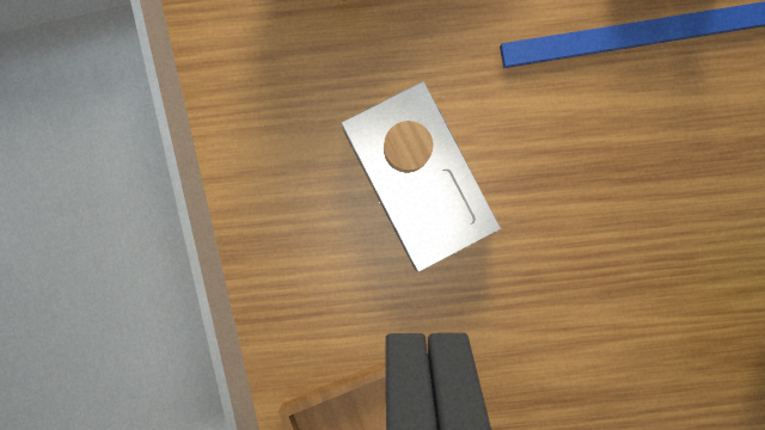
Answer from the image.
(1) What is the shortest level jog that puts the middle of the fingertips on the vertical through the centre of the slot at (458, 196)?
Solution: About 2 inches.
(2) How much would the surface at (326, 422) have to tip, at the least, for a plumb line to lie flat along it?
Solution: About 90°.
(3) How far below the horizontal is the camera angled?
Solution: About 88°.
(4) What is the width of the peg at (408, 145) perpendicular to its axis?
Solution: About 1 inch.
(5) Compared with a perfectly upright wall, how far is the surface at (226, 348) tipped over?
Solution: About 0°.
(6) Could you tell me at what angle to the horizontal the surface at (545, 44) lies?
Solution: About 0°.
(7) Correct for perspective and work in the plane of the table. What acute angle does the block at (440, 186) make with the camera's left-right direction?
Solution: About 63°.
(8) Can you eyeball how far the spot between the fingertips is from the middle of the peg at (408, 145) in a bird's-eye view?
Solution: About 3 inches.
